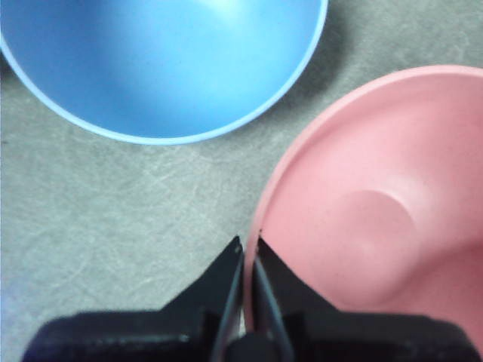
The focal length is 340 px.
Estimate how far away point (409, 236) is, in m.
0.18
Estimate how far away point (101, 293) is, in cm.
20.7
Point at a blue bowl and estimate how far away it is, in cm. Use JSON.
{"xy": [149, 72], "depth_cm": 19.9}
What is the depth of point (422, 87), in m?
0.13
